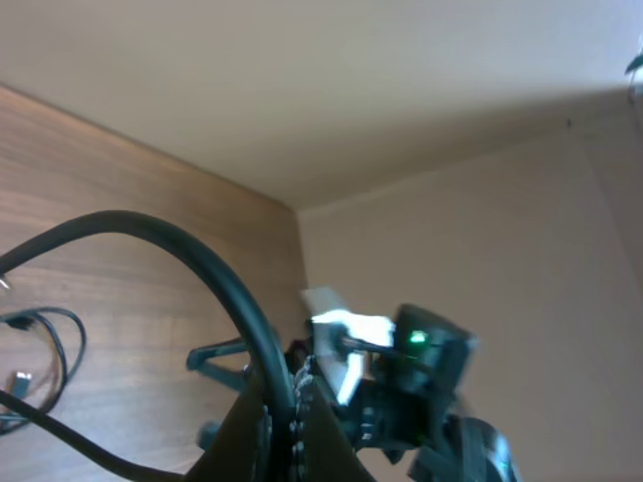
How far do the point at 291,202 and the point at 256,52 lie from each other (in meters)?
0.54

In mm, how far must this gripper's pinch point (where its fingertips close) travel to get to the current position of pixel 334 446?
33

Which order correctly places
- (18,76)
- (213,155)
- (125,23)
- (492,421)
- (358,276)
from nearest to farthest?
(125,23), (18,76), (213,155), (492,421), (358,276)

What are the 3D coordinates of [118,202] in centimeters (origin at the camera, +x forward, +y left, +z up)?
(63.1, 30.6, 5.8)

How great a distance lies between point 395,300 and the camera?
1.00 meters

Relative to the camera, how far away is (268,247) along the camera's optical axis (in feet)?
3.20

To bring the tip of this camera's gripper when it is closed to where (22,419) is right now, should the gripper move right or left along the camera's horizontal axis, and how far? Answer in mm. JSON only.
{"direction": "left", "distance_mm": 317}

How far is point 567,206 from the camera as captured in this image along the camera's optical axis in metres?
0.87

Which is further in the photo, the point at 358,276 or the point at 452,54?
the point at 358,276

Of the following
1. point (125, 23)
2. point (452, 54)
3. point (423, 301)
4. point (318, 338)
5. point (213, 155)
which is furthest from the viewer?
point (423, 301)

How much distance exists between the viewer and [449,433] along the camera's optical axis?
0.36 meters

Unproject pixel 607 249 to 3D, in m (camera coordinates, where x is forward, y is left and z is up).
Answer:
(0.830, -0.518, -0.016)

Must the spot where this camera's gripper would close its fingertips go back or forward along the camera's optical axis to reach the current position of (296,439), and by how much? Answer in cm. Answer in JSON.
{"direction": "back", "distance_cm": 2.9}

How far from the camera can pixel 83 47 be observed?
1.589 feet

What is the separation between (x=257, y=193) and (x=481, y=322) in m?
0.55

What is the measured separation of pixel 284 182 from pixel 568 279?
0.59 metres

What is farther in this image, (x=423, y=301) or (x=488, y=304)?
(x=423, y=301)

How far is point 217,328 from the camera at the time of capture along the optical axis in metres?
0.76

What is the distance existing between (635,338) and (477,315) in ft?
0.84

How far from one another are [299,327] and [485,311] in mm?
402

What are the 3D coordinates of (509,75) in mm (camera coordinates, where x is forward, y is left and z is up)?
(703, -293, 259)

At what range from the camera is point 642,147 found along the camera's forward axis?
83.1 centimetres

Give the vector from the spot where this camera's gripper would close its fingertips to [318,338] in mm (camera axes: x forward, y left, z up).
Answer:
(232, -6, -39)

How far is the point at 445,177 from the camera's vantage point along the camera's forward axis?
39.25 inches

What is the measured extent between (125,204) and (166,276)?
13.1 centimetres

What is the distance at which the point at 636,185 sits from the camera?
0.83m

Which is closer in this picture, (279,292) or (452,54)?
(452,54)
